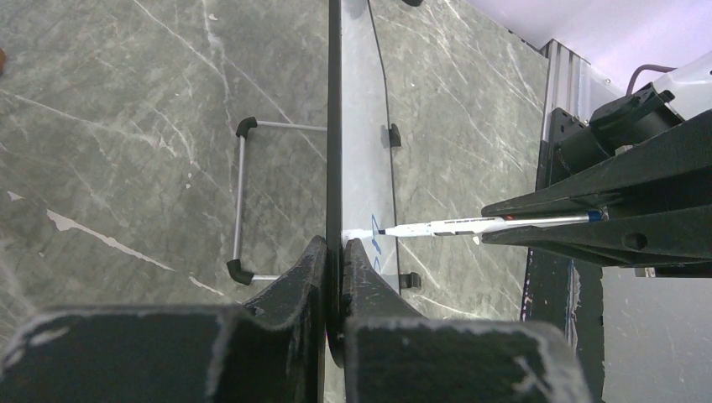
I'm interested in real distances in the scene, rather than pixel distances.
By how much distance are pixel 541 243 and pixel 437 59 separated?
386mm

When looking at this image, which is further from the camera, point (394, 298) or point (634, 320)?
point (634, 320)

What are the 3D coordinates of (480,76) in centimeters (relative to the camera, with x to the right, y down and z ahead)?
(19.0, -19.2, 54.4)

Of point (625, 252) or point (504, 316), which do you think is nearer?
point (625, 252)

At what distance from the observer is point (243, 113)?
0.364 m

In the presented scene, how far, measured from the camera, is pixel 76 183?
0.928 ft

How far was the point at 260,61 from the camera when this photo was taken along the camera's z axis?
1.304 feet

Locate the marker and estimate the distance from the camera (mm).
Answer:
(452, 224), 227 mm

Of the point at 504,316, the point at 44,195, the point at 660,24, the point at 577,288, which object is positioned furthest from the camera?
the point at 660,24

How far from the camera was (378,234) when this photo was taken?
0.763ft

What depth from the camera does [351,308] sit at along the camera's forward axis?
0.080 metres

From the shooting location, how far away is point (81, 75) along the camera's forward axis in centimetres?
31.7

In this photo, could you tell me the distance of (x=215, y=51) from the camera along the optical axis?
38.1cm

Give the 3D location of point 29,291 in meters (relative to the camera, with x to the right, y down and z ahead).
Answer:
(-0.223, 0.060, 0.246)

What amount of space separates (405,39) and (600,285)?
16.35 inches

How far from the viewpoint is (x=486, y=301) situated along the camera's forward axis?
385 mm

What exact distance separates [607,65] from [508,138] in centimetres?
36.1

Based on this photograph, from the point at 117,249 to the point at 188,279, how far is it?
5.7 centimetres
